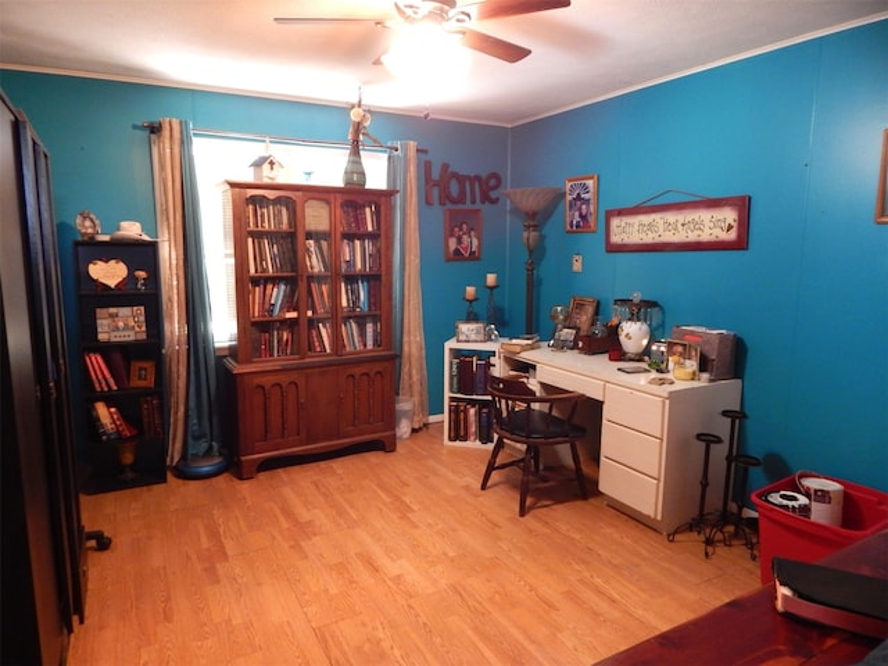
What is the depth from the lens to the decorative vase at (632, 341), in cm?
335.0
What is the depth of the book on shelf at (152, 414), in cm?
340.4
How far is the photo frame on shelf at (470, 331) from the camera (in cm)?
407.0
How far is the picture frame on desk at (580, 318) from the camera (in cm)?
390.0
